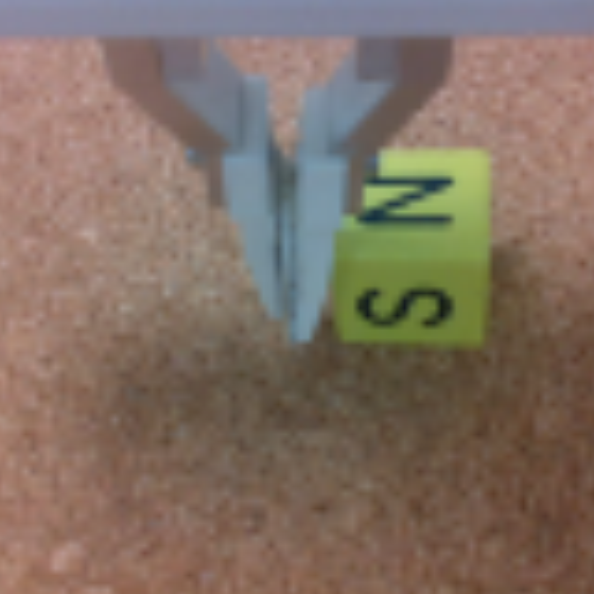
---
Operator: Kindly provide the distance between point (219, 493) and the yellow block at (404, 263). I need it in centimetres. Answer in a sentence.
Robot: The distance from point (219, 493) to the yellow block at (404, 263) is 6.5cm.
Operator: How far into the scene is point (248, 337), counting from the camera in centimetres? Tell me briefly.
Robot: Point (248, 337) lies at roughly 19.6cm from the camera.
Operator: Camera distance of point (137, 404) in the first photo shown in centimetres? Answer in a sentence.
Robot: The camera depth at point (137, 404) in the first photo shown is 18.9cm.
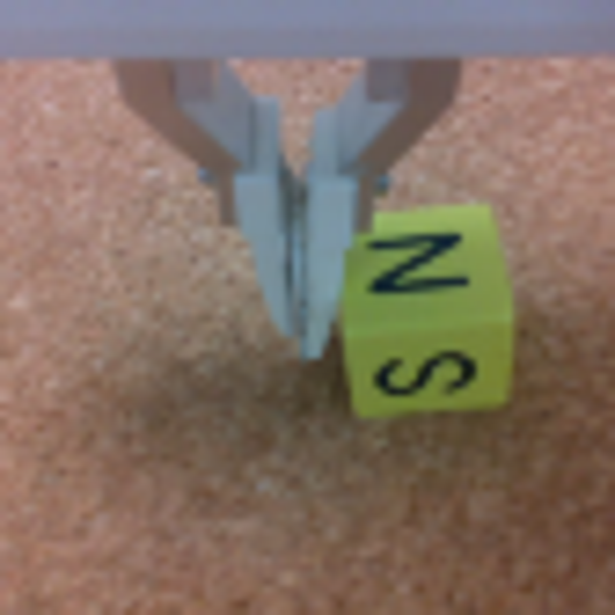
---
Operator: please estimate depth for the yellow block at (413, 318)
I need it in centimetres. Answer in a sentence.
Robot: The estimated depth of the yellow block at (413, 318) from the camera is 15.7cm.
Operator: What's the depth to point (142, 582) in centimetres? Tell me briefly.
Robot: From the viewpoint of this photo, point (142, 582) is 16.0cm away.
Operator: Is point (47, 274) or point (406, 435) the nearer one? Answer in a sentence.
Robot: Between point (47, 274) and point (406, 435), the one more in the foreground is point (406, 435).
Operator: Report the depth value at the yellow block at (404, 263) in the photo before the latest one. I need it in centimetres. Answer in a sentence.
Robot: The yellow block at (404, 263) in the photo before the latest one appears at a camera distance of 16.9cm.
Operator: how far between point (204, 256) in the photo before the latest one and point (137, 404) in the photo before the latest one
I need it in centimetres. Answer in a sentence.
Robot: Measured in 3D, the distance from point (204, 256) in the photo before the latest one to point (137, 404) in the photo before the latest one is 4.7cm.
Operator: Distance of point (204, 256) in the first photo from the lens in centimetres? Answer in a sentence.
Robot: Point (204, 256) in the first photo appears at a camera distance of 21.5cm.
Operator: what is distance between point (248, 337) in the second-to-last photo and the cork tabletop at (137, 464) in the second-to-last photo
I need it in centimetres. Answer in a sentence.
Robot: The Euclidean distance from point (248, 337) in the second-to-last photo to the cork tabletop at (137, 464) in the second-to-last photo measures 4.1cm.
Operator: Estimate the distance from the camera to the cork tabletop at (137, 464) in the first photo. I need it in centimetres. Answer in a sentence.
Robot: The distance between the lens and the cork tabletop at (137, 464) in the first photo is 17.9cm.
